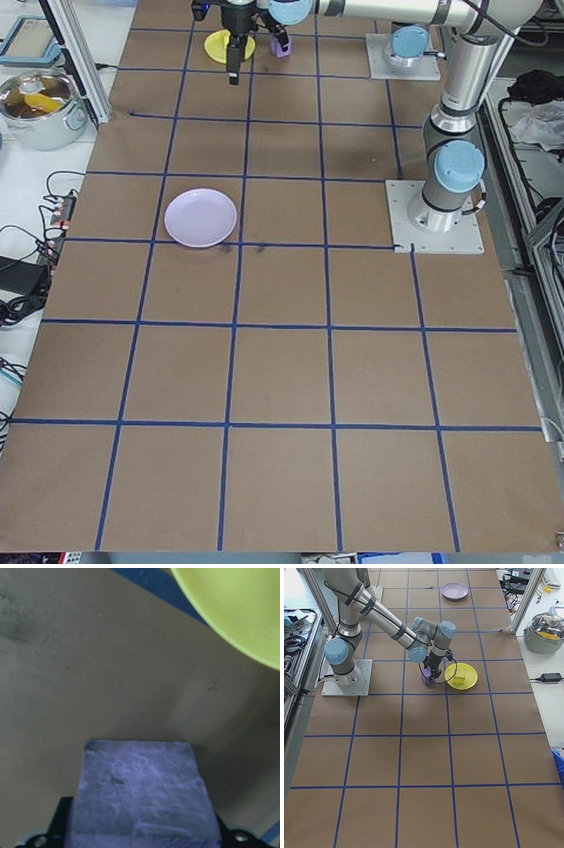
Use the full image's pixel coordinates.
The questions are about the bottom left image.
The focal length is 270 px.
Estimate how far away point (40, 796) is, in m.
0.18
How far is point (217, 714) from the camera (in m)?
0.15
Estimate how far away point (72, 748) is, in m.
0.16
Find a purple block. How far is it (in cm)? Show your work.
Position in the image: (141, 792)
Edges: (77, 793), (208, 793)
Apparent size = 208 - 77 = 131 px
True size ≈ 5.7 cm
Distance from the camera = focal length × true size / apparent size = 270 × 5.7 / 131 = 11.7 cm
